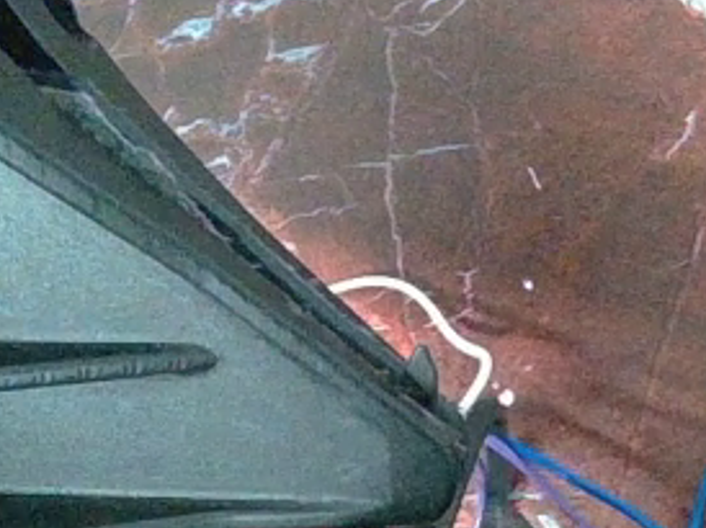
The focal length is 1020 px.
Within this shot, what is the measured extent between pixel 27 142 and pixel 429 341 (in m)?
0.124

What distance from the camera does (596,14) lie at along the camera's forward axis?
0.728 ft

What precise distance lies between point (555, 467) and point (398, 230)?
66 millimetres

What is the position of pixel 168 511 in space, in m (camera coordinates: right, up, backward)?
(-0.023, -0.032, -0.128)

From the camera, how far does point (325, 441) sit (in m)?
0.124

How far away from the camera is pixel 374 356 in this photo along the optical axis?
128 millimetres

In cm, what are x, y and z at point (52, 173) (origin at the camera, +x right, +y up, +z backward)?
(-3.2, 0.9, -11.4)

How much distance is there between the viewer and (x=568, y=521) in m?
0.197

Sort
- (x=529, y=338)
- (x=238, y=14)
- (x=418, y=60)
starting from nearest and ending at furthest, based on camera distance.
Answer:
(x=529, y=338)
(x=418, y=60)
(x=238, y=14)

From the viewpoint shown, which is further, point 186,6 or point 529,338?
point 186,6

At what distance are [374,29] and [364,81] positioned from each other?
1.3 cm

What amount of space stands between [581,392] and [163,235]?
0.112 metres

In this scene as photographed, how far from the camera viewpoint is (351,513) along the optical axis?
0.413 ft

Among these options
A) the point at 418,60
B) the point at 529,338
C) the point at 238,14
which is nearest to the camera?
the point at 529,338

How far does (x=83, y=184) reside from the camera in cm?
11.6

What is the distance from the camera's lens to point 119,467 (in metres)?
0.129

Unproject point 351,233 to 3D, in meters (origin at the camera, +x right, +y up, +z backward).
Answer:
(0.000, 0.007, -0.240)

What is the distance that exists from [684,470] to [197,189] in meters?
0.113

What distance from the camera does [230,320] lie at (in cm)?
12.2

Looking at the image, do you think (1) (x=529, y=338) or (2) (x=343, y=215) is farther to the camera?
(2) (x=343, y=215)

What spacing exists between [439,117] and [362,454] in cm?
12.6

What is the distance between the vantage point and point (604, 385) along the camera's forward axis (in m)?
0.201

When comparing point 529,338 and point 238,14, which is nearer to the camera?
point 529,338
